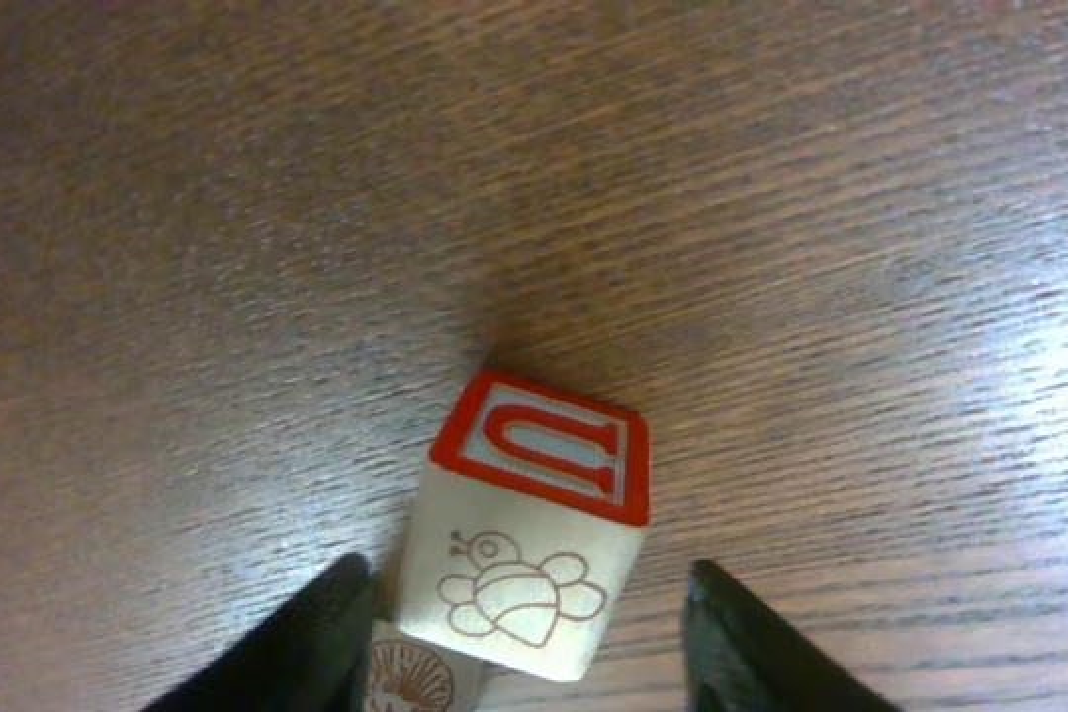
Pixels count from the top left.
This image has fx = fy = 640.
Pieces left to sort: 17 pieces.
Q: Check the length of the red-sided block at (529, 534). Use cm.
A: 4.1
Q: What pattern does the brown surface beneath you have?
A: Streaky wood grain.
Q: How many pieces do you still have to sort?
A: There are 17 pieces left to sort.
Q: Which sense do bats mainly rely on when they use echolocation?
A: Bats mainly rely on hearing when they use echolocation.
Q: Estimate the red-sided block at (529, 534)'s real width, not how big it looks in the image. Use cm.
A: 2.9
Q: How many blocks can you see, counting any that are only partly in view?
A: Two blocks.
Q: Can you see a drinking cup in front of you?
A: No, there is no drinking cup in view.
